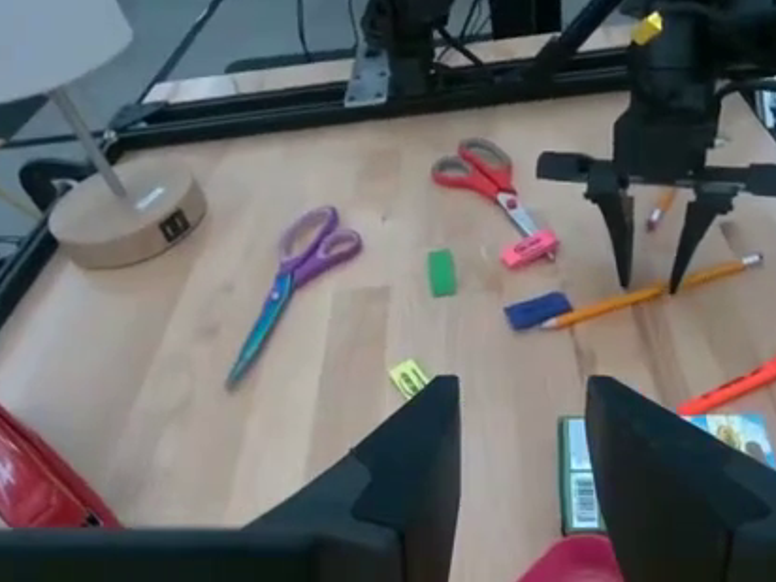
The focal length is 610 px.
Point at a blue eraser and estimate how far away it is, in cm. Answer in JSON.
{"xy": [533, 311], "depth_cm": 46.2}
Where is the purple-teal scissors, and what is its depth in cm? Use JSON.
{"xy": [321, 245], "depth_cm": 54.6}
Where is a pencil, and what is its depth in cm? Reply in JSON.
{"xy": [752, 258], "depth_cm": 48.0}
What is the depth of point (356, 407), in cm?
42.6
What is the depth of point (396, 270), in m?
0.522
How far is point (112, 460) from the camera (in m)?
0.418
